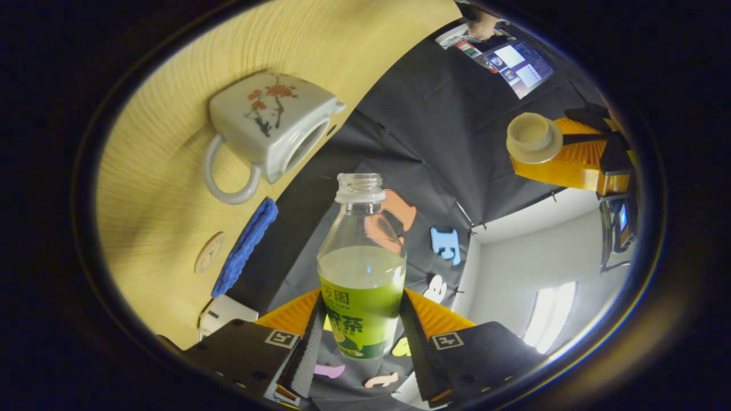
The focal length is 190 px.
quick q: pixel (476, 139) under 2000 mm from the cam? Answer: yes
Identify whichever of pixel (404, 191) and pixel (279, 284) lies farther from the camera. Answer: pixel (404, 191)
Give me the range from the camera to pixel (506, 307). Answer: 1405 mm
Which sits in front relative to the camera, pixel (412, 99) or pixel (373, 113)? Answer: pixel (412, 99)
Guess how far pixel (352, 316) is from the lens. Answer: 106 mm
